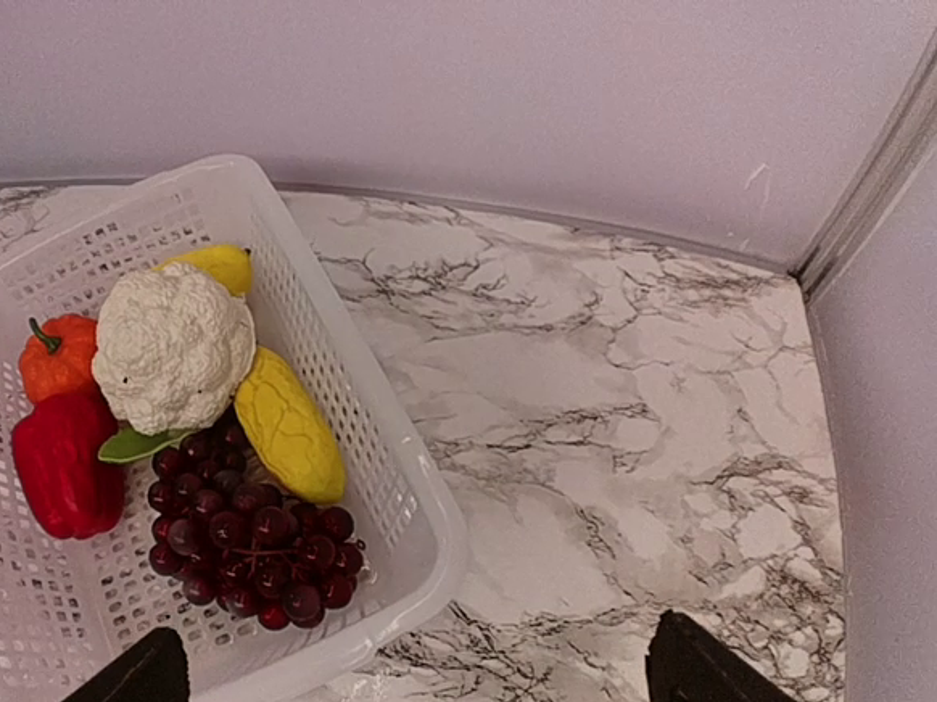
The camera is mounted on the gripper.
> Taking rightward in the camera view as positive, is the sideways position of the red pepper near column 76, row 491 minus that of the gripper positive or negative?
negative
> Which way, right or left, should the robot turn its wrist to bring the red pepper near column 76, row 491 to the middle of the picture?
left
